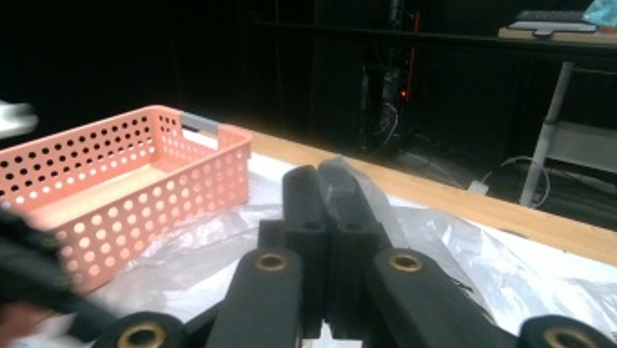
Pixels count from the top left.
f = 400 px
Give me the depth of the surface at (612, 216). About 1.63m.
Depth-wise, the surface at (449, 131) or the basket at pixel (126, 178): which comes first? The basket at pixel (126, 178).
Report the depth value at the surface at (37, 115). About 1.06m.
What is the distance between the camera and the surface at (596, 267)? About 0.37m.
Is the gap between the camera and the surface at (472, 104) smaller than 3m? Yes.
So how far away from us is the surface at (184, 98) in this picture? About 1.54m.
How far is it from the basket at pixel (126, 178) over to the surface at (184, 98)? About 1.08m.
